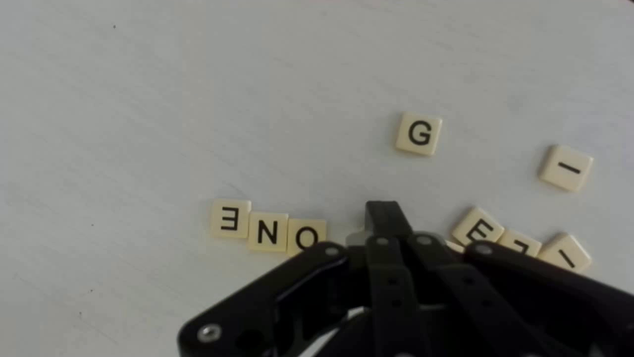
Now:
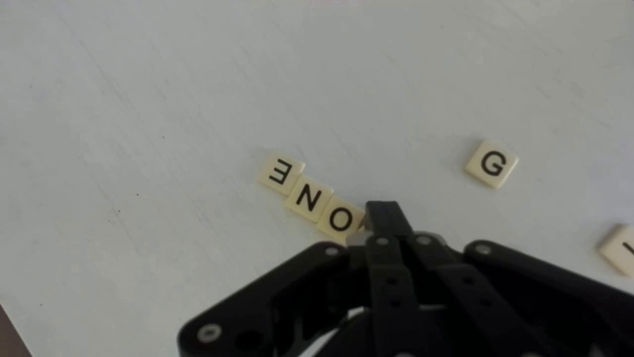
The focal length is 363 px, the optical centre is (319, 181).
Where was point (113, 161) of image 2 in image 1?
[51, 268]
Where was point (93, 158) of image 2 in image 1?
[30, 273]
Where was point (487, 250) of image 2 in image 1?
on the gripper
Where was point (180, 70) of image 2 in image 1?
[78, 151]
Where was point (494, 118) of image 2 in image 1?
[406, 87]
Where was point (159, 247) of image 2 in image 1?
[136, 332]
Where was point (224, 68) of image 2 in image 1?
[123, 132]
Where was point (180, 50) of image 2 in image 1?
[69, 131]
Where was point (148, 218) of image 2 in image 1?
[112, 309]
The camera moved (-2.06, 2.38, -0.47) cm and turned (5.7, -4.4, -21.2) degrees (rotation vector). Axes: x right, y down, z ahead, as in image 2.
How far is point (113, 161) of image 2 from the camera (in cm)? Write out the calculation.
Same point in image 1: (51, 268)
Lens distortion: small
Corrected for the turn = (51, 268) rotated by (-5.7, 4.4, 21.2) degrees = (69, 205)
Parallax in x = 69 − 113 = -44 px
Pixels from centre = 69 − 319 = -250 px
Depth = (focal length × move right − pixels from centre × move ahead) / parallax = (363 × (-2.06) − (-250) × (-0.47)) / (-44) = (-747.78 − 117.5) / (-44) = -865.28 / (-44) = 19.7 cm
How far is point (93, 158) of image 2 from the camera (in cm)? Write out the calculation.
Same point in image 1: (30, 273)
Lens distortion: small
Corrected for the turn = (30, 273) rotated by (-5.7, 4.4, 21.2) degrees = (50, 203)
Parallax in y = 203 − 158 = 45 px
Pixels from centre = 203 − 181 = 22 px
Depth = (focal length × move down − pixels from centre × move ahead) / parallax = (363 × 2.38 − 22 × (-0.47)) / 45 = (863.94 − (-10.34)) / 45 = 874.28 / 45 = 19.4 cm
